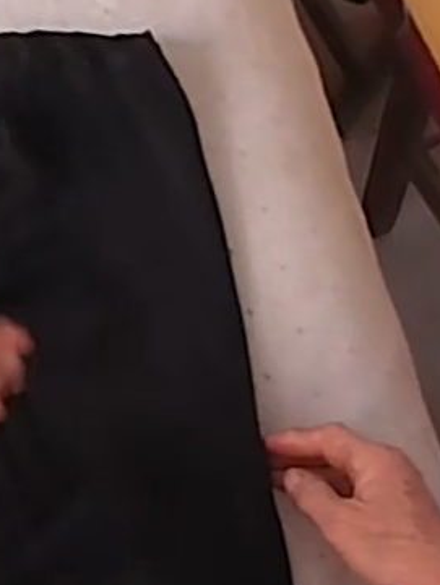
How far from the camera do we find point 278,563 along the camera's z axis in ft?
1.78

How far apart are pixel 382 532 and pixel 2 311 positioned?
0.24 metres

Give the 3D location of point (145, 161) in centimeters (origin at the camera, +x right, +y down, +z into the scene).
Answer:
(-4.4, -7.5, 58.9)

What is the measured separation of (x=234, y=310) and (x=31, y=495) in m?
0.16

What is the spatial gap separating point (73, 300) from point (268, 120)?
164 millimetres

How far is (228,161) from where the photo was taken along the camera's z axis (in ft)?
2.00

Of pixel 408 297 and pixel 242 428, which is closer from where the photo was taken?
pixel 242 428

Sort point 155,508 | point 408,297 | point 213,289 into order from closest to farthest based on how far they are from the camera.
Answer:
1. point 155,508
2. point 213,289
3. point 408,297

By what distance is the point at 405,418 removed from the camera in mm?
598

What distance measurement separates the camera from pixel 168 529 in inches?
20.12

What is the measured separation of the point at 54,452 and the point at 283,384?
0.14 m

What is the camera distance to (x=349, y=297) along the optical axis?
606mm

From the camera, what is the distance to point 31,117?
1.941 ft

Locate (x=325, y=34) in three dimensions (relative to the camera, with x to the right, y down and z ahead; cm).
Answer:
(12.8, -31.1, 127.2)

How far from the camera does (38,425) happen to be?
1.814ft

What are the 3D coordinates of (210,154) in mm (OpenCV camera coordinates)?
(-6, -81, 610)

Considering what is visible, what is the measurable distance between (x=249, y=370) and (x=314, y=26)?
0.79 m

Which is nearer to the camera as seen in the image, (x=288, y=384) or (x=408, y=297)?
(x=288, y=384)

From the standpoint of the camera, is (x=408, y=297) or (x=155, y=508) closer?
(x=155, y=508)

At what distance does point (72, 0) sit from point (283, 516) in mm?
343

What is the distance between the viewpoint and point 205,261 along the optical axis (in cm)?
58.4

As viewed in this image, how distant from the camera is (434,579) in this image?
0.46 metres

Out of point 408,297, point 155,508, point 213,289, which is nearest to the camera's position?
point 155,508
